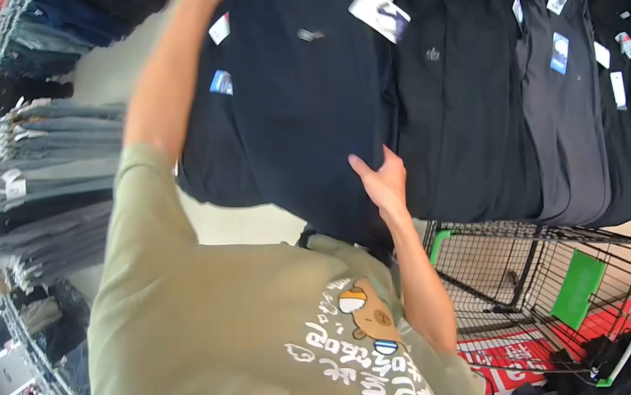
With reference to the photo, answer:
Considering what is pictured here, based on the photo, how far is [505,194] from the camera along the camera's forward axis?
0.390 meters

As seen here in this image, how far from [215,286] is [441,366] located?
0.951 feet

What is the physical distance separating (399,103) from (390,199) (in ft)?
0.691

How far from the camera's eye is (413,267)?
36.7 centimetres

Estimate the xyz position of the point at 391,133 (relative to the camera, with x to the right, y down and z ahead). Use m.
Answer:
(0.137, -0.117, 0.469)

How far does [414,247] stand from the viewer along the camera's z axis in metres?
0.370

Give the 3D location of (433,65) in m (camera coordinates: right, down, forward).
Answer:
(0.224, -0.259, 0.443)

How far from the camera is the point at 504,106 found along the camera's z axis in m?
0.396

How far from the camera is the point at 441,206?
431mm

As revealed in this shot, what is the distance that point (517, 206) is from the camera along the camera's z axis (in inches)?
15.48

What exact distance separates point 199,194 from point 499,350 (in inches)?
57.33

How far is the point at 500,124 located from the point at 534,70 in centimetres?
18.9

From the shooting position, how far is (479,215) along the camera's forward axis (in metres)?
0.414

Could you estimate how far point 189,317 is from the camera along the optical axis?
181 millimetres

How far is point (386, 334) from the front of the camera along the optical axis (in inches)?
11.59

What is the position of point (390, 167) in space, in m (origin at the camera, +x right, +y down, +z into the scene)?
(0.113, -0.046, 0.399)

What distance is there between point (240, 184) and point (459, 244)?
73.2 cm
